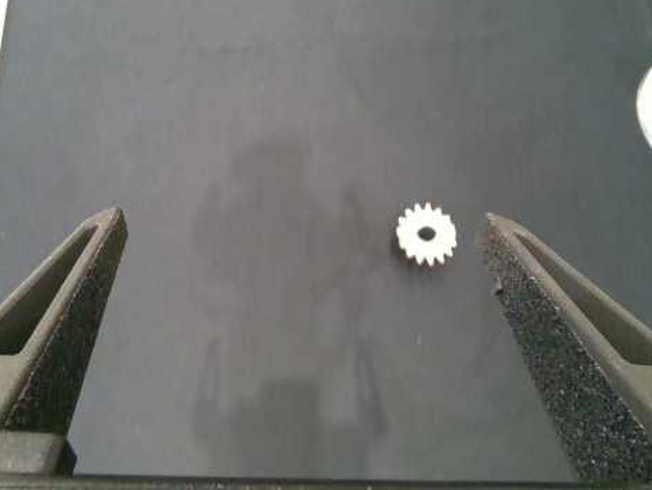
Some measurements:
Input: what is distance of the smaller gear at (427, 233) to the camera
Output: 336 millimetres
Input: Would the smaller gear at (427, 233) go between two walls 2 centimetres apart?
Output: no
